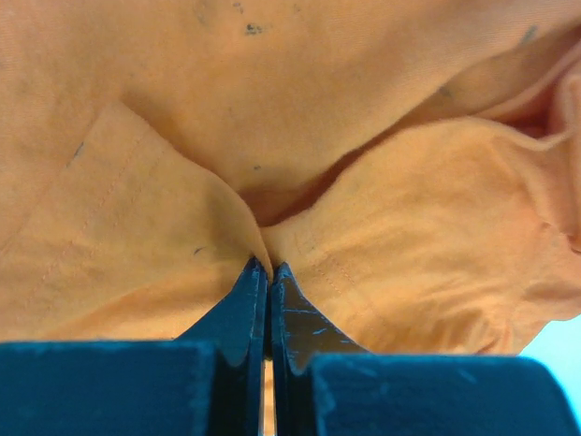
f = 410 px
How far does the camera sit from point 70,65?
Roughly 11.1 centimetres.

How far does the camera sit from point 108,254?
Roughly 13.5 centimetres.

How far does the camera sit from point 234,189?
Roughly 14.3 centimetres.

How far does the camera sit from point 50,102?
Roughly 11.4 centimetres.

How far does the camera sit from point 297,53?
Roughly 12.9 centimetres.

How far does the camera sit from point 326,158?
Roughly 14.4 centimetres.

